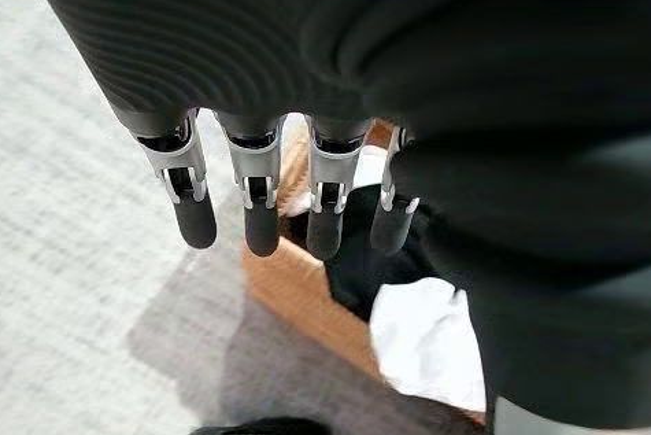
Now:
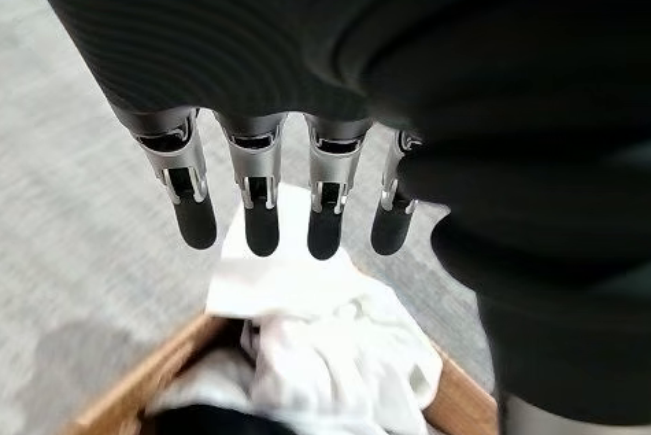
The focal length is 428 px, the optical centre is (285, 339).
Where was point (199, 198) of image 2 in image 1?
on the gripper
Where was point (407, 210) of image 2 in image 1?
on the gripper
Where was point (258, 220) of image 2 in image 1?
on the gripper
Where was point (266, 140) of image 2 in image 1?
on the gripper
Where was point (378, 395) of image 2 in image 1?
hidden
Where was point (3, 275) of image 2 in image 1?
[126, 146]
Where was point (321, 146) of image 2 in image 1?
on the gripper
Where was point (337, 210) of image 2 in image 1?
on the gripper
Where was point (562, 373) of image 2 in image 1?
on the gripper
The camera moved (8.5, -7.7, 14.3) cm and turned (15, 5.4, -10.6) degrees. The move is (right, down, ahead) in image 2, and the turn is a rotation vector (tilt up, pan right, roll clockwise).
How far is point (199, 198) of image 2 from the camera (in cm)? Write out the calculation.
In image 1: it moves with the camera, so can't triangulate
Depth ~ 14.9 cm
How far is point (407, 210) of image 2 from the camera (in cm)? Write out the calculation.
In image 1: it moves with the camera, so can't triangulate
Depth ~ 14.1 cm
